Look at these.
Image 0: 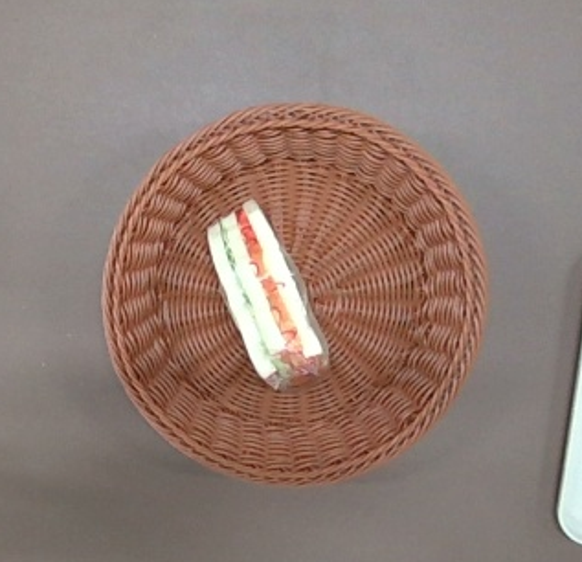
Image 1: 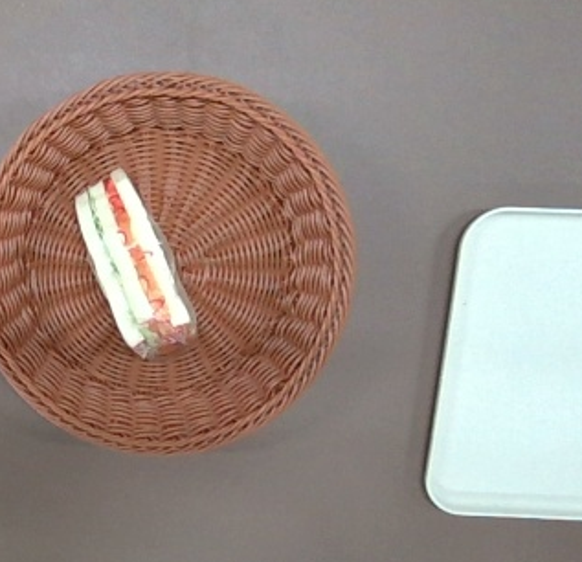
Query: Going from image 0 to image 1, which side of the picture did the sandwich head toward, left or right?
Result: left
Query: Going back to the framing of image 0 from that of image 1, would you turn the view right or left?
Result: left
